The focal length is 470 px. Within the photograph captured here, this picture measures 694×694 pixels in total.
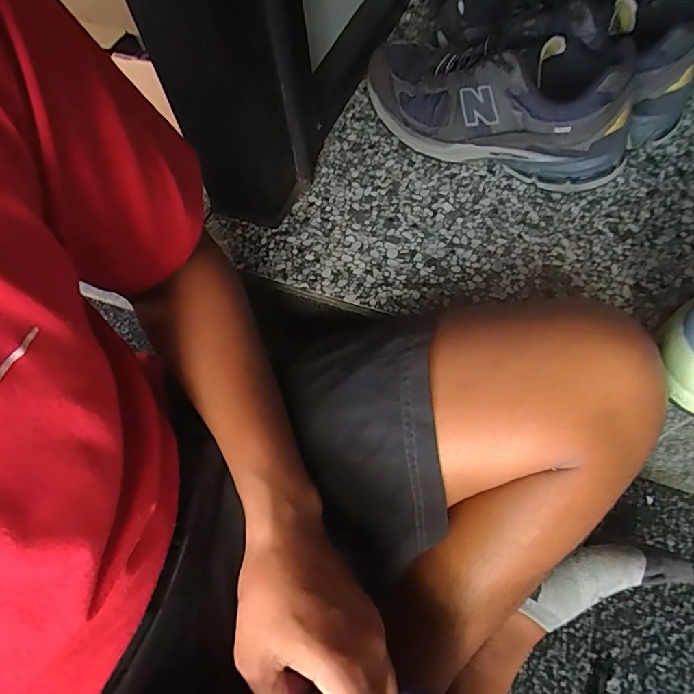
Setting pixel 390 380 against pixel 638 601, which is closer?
pixel 390 380

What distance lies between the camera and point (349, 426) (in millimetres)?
349

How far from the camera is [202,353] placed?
0.349 metres

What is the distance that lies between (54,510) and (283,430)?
0.156 meters

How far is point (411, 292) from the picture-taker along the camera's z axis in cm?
45.2

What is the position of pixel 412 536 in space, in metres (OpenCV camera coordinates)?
(0.048, 0.138, 0.345)

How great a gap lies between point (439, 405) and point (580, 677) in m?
0.330

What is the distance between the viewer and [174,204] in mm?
317

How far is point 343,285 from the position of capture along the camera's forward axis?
18.29 inches

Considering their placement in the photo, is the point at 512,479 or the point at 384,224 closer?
the point at 512,479

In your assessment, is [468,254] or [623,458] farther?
[468,254]

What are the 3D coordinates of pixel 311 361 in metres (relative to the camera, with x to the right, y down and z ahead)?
(-0.029, 0.011, 0.387)

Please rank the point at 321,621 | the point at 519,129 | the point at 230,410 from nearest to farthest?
the point at 321,621
the point at 230,410
the point at 519,129

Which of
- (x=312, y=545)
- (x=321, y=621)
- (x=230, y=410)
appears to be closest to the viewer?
(x=321, y=621)

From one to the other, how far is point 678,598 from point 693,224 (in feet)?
1.212

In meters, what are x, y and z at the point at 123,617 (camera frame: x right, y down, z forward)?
(-0.127, 0.153, 0.269)

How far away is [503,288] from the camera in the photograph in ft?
1.475

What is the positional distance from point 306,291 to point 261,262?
2.41 inches

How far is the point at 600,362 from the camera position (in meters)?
0.307

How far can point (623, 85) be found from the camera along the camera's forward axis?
0.410m

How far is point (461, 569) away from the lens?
1.137ft

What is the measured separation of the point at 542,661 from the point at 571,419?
292mm

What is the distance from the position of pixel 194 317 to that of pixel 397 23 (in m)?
0.657
